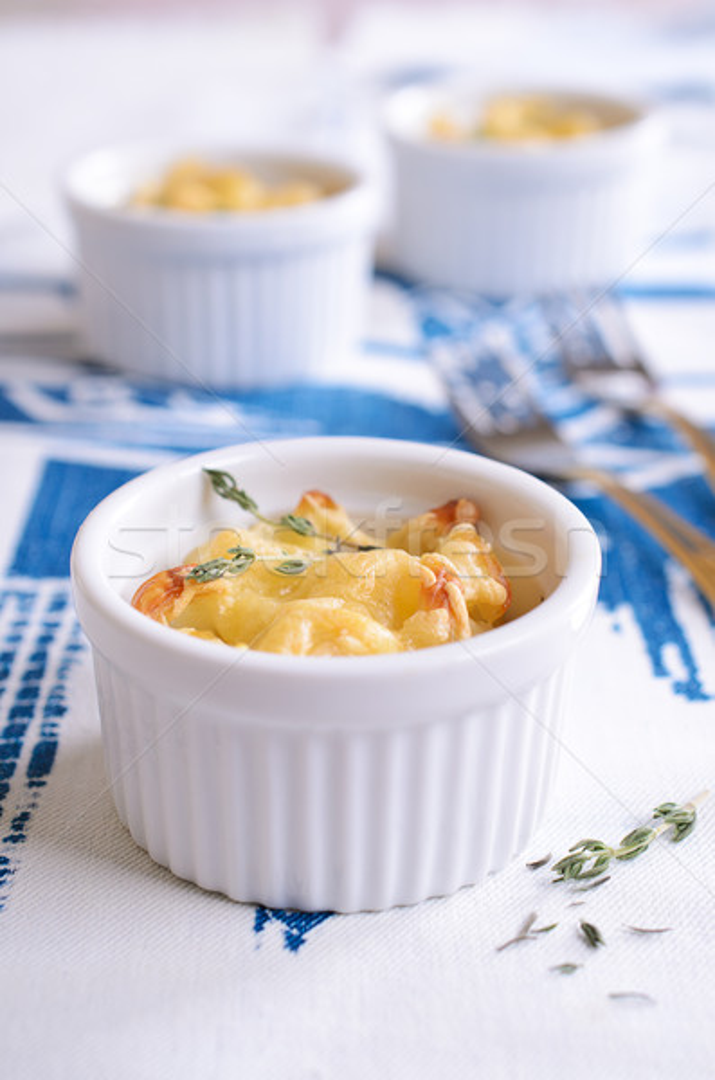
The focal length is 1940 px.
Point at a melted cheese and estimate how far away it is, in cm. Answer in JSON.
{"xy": [339, 585], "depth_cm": 33.0}
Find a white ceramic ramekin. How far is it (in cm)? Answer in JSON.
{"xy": [325, 720], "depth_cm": 30.2}
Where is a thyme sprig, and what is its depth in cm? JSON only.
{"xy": [280, 522], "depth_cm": 36.2}
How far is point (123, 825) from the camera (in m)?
0.341
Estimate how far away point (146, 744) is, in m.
0.320
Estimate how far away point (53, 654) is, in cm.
39.2
